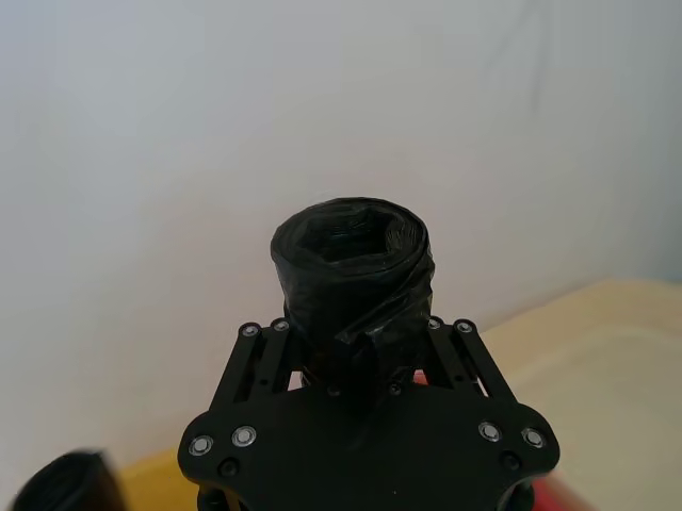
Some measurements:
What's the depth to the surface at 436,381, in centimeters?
That's 14 cm.

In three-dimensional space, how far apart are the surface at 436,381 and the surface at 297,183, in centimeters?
Roughly 25 cm.

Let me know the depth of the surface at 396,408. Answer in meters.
Looks like 0.11 m.

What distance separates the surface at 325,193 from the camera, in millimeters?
I'd estimate 376 mm.

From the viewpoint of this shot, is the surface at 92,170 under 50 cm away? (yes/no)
Yes.

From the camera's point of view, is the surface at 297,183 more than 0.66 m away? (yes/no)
No.

